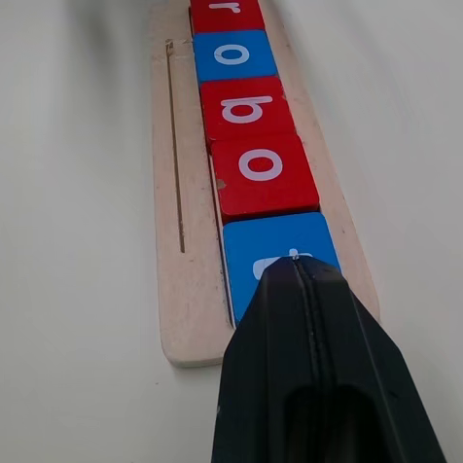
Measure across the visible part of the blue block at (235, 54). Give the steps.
Actual span ≈ 3.3 cm
Opposite edges: (194, 58), (271, 51)
Span in the image = √((271 − 194)² + (58 − 51)²) = 77 px
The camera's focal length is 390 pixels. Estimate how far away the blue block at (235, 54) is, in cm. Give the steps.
Distance = focal length × actual span ÷ span in the image = 390 × 3.3 ÷ 77 = 16.7 cm
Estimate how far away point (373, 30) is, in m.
0.19
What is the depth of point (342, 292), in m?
0.07
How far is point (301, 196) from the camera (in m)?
0.13
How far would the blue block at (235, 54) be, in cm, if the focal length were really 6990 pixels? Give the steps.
Distance = focal length × actual span ÷ span in the image = 6990 × 3.3 ÷ 77 = 299.6 cm
